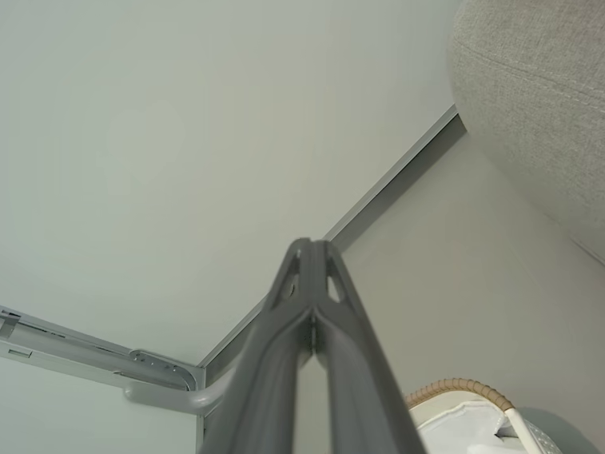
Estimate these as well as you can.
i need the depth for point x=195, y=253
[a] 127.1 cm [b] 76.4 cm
[b]
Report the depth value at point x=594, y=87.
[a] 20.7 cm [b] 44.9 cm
[a]
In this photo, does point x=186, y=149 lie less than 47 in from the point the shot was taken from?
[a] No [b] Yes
[b]
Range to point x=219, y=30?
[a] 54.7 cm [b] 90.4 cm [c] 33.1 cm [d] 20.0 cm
[a]
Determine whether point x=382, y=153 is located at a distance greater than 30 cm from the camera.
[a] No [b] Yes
[b]
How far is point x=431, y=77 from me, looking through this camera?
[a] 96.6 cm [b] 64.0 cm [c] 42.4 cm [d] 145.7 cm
[b]
